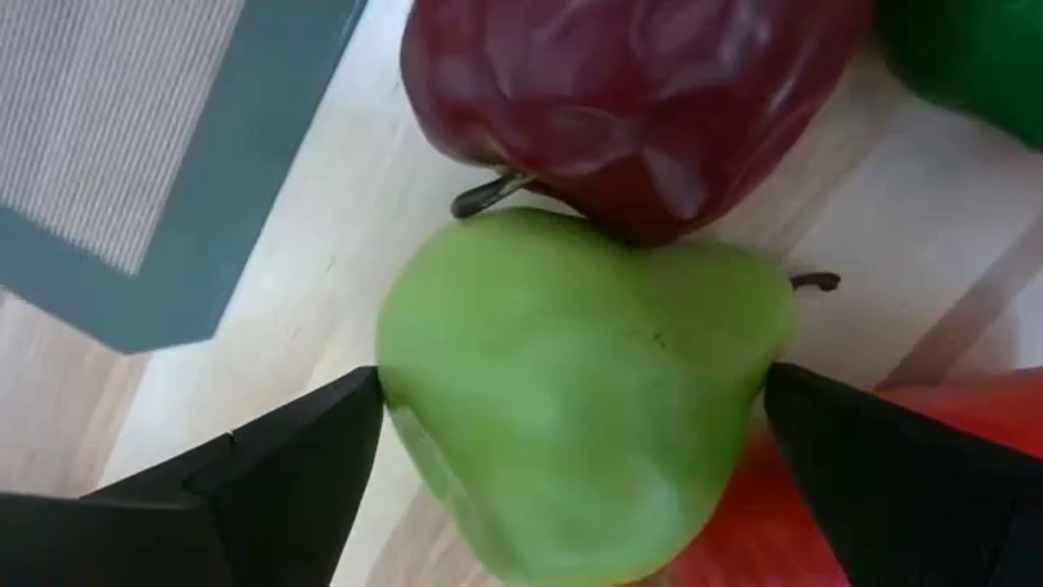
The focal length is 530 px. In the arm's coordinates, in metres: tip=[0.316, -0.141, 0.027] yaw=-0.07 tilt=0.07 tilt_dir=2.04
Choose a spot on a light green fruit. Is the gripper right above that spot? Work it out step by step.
Light green fruit: at (587, 392)
Going straight down, the gripper lands at: (574, 390)
Gap right in the picture ~ 0.001 m
Gap up in the picture ~ 0.012 m
Picture right, in the arm's axes = (cos(yaw), sin(yaw)) = (cos(-0.07), sin(-0.07)) = (0.998, -0.070)
Picture up, in the arm's axes = (-sin(yaw), cos(yaw)) = (0.070, 0.998)
Move = gap right * picture right + gap up * picture up = 0.001 * (0.998, -0.070) + 0.012 * (0.070, 0.998) = (0.002, 0.012) m
Goal = tip + move = (0.316, -0.141) + (0.002, 0.012) = (0.318, -0.129) m
Length of the move = sqrt(0.002**2 + 0.012**2) = 0.012 m
Lined up (within 0.02 m)? 0.012 < 0.02, so yes
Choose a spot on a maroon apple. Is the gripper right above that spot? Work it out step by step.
Maroon apple: at (638, 98)
Going straight down, the gripper lands at: (574, 390)
Gap right in the picture ~ 0.006 m
Gap up in the picture ~ 0.056 m
Picture right, in the arm's axes = (cos(yaw), sin(yaw)) = (cos(-0.07), sin(-0.07)) = (0.998, -0.070)
Picture up, in the arm's axes = (-sin(yaw), cos(yaw)) = (0.070, 0.998)
Move = gap right * picture right + gap up * picture up = 0.006 * (0.998, -0.070) + 0.056 * (0.070, 0.998) = (0.010, 0.055) m
Goal = tip + move = (0.316, -0.141) + (0.010, 0.055) = (0.326, -0.086) m
Length of the move = sqrt(0.010**2 + 0.055**2) = 0.056 m
Lined up (within 0.02 m)? 0.056 >= 0.02, so no
